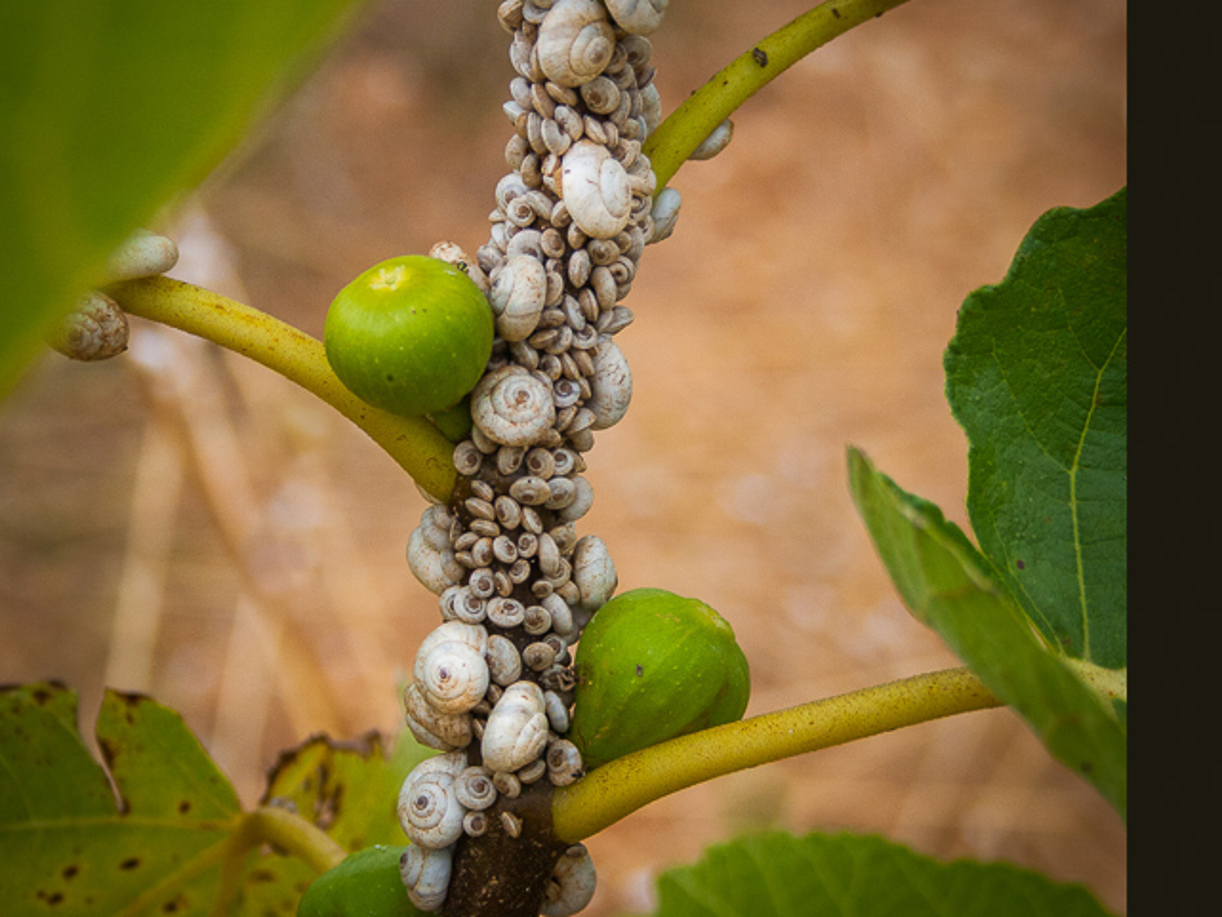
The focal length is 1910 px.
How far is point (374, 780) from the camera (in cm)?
42.0
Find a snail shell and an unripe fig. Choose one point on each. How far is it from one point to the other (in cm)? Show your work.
Snail shell: at (515, 729), depth ≈ 29.3 cm
Unripe fig: at (654, 673), depth ≈ 29.3 cm
Difference in the image plane ≈ 2.3 cm
Depth difference = 29.3 − 29.3 = 0.0 cm
Total distance = √(difference in the image plane² + depth difference²) = √(2.3² + 0.0²) = 2.3 cm
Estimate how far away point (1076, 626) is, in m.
0.307
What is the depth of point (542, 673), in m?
0.305
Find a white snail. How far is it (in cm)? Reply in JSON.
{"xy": [431, 801], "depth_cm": 30.0}
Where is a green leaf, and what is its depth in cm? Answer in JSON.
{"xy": [1053, 427], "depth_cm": 31.5}
